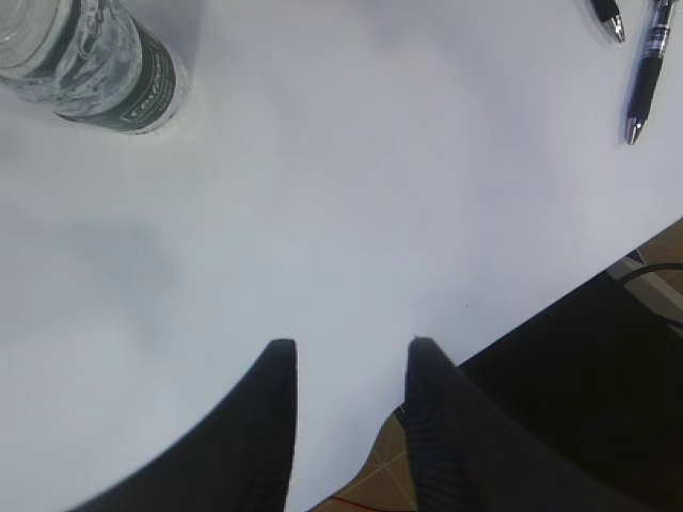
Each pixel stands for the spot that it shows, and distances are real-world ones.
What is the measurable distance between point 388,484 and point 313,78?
1237 millimetres

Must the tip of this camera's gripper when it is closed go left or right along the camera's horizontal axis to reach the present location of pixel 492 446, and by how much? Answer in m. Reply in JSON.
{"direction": "right", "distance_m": 0.019}

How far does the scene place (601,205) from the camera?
1.138 feet

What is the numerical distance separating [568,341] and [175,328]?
42.4cm

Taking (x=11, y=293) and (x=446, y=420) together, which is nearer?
(x=446, y=420)

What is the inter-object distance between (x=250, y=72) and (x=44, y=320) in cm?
20.8

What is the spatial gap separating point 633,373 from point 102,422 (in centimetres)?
51.6

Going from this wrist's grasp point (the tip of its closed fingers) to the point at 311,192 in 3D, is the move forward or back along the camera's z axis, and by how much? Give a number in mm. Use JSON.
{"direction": "forward", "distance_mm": 220}

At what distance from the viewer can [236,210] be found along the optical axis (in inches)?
13.40

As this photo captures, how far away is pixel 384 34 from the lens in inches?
13.10

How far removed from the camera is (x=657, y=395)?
0.55 m

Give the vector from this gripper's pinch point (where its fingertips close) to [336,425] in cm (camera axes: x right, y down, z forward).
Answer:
(-0.6, 9.5, 23.5)

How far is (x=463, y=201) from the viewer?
0.34 metres

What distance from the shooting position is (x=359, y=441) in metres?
0.36

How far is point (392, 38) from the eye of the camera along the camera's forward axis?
1.093ft

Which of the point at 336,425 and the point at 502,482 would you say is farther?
the point at 336,425

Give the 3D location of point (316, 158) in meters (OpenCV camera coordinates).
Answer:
(-0.017, -0.051, 0.339)

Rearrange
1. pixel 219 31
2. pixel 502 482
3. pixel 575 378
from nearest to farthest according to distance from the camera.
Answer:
pixel 502 482 → pixel 219 31 → pixel 575 378

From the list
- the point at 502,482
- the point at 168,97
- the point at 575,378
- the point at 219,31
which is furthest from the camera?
the point at 575,378

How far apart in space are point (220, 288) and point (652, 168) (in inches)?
11.52

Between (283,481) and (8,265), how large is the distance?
0.31 metres

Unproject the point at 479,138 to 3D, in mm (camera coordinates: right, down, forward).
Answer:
(89, -64, 340)

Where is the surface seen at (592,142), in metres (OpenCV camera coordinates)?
(0.162, -0.062, 0.343)

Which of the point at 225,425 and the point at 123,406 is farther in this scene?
the point at 123,406

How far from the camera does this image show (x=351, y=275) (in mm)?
346

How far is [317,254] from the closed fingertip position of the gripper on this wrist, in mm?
226

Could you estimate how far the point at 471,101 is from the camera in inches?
13.32
